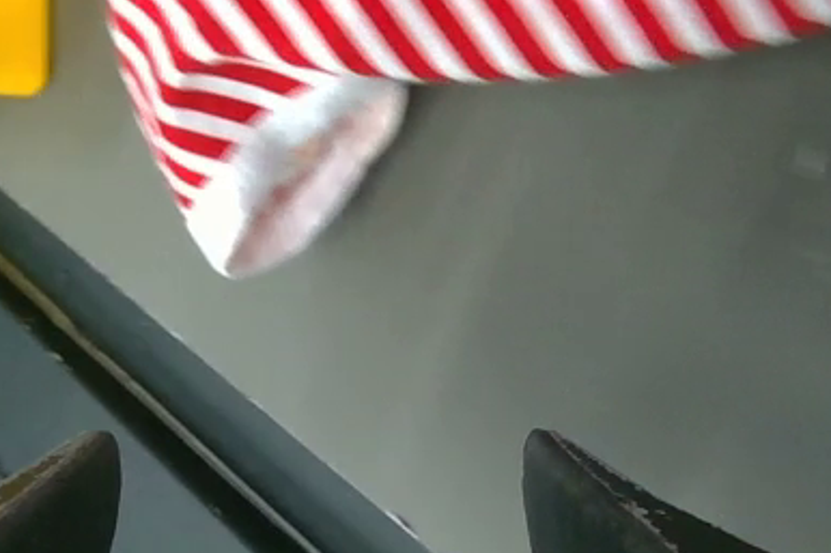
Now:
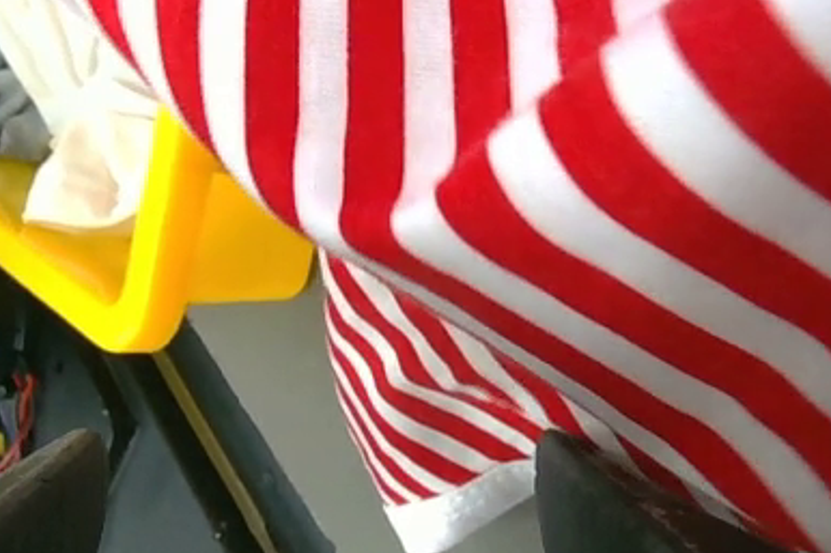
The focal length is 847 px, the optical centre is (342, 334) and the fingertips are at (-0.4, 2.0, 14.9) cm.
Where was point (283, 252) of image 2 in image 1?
[20, 45]
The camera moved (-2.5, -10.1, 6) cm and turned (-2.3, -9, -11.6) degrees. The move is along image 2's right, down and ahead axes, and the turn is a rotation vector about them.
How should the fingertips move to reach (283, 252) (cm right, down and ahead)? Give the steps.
In image 1: (20, 45)
Lens distortion: small
With the camera's turn undone = (20, 45) rotated by (2.3, 9, 11.6) degrees = (225, -25)
Shift in y = -25 - 252 = -277 px
Pixels from centre = -25 - 334 = -359 px
Depth = (focal length * move down - pixels from centre * move ahead) / shift = (847 * (-10.1) - (-359) * 6) / (-277) = (-8554.7 - (-2154)) / (-277) = -6400.7 / (-277) = 23.1 cm
Right of the camera = (x - centre x) * depth / focal length = (283 - 342) * 23.1 / 847 = -1.6 cm
Down from the camera = (y - centre y) * depth / focal length = (252 - 334) * 23.1 / 847 = -2.2 cm
From the fingertips = (right, down, depth) - fingertips = (-1.6, -2.2, 23.1) - (-0.4, 2.0, 14.9) = (-1.2, -4.2, 8.2) cm
Would closing now pinch that exact spot? no
